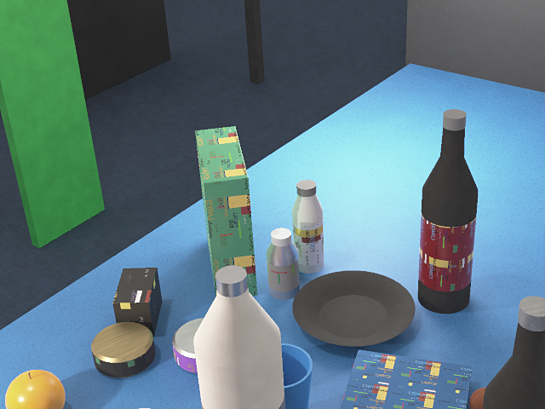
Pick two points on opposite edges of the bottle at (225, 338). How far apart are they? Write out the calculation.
Physical span ~ 8.6 cm
Opposite edges: (193, 341), (280, 335)
Span in pixels = sqrt((280 - 193)**2 + (341 - 335)**2) = 87 px
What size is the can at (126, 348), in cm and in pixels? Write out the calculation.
Physical span ~ 8.2 cm
Opposite edges: (93, 355), (153, 343)
Span in pixels = sqrt((153 - 93)**2 + (355 - 343)**2) = 61 px
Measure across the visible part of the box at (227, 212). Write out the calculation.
Physical span ~ 6.7 cm
Opposite edges: (204, 215), (251, 210)
Span in pixels = sqrt((251 - 204)**2 + (215 - 210)**2) = 47 px
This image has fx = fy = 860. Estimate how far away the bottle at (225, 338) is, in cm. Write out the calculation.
Distance from the camera = focal length * physical span / span in pixels = 860 * 8.6 / 87 = 85.0 cm
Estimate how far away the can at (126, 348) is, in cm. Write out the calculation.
Distance from the camera = focal length * physical span / span in pixels = 860 * 8.2 / 61 = 115.6 cm
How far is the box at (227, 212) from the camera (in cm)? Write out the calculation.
Distance from the camera = focal length * physical span / span in pixels = 860 * 6.7 / 47 = 122.6 cm
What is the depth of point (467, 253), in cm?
120.0
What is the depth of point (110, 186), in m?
3.27
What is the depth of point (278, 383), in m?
0.87
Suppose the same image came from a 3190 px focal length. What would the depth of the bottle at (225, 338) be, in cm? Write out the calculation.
Distance from the camera = focal length * physical span / span in pixels = 3190 * 8.6 / 87 = 315.3 cm
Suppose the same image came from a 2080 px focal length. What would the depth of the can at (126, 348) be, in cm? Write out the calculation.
Distance from the camera = focal length * physical span / span in pixels = 2080 * 8.2 / 61 = 279.6 cm
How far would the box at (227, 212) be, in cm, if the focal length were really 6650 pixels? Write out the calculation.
Distance from the camera = focal length * physical span / span in pixels = 6650 * 6.7 / 47 = 948.0 cm
